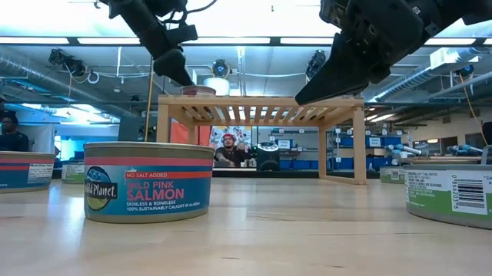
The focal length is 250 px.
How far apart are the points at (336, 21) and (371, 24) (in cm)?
11.5
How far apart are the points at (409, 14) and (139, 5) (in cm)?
46.5
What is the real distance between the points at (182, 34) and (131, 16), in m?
0.097
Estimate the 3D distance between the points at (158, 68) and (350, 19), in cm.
33.4
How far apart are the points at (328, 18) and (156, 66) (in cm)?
30.8
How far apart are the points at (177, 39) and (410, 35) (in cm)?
43.8
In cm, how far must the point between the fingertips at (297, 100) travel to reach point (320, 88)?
2.9
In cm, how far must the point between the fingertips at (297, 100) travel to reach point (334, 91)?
4.2
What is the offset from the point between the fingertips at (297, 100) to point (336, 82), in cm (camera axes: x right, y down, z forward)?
3.6, -1.6, -2.5
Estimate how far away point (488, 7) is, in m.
0.248
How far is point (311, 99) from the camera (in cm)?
28.0
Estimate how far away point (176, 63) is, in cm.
46.7
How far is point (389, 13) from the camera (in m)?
0.187
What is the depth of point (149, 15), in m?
0.490
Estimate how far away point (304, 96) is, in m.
0.283
